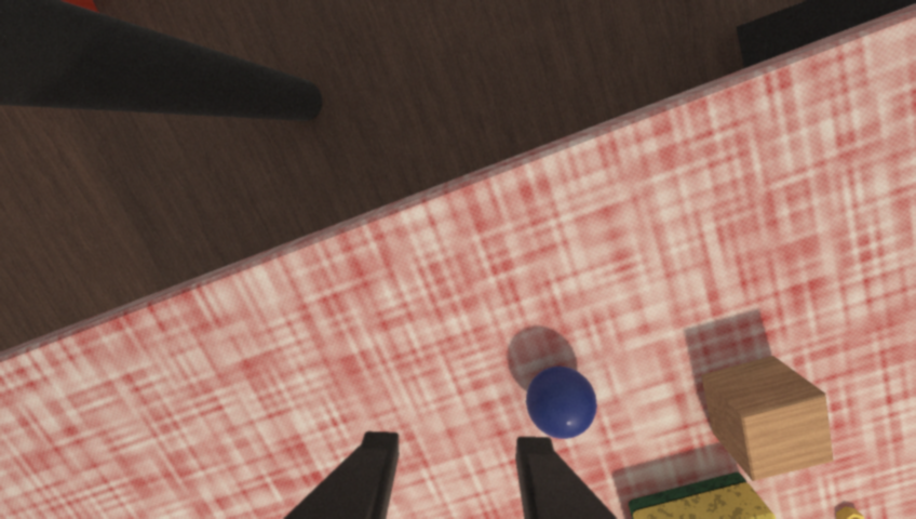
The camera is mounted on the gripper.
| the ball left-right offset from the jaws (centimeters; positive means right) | +4.0 |
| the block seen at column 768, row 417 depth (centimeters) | 17.7 |
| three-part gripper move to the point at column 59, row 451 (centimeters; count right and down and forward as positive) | [-19.3, +7.8, +9.3] |
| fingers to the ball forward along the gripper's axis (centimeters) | 6.9 |
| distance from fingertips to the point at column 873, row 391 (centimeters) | 21.6 |
